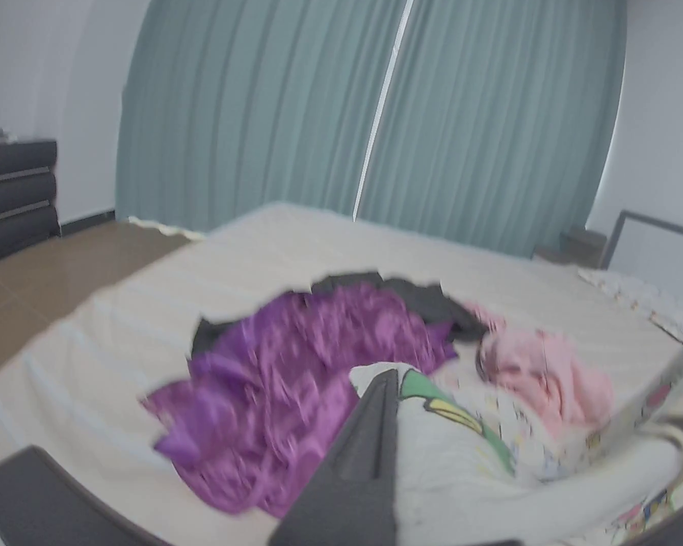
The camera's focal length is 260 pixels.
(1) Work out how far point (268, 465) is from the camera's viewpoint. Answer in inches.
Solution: 7.5 inches from the camera.
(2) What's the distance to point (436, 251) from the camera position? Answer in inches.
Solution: 38.2 inches, roughly.
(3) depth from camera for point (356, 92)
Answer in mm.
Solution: That's 1214 millimeters.
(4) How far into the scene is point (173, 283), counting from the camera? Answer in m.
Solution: 0.452 meters, roughly.
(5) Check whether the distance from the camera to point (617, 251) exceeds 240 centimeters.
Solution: No
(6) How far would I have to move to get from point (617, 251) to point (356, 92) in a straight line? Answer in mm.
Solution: That's roughly 1829 millimeters.
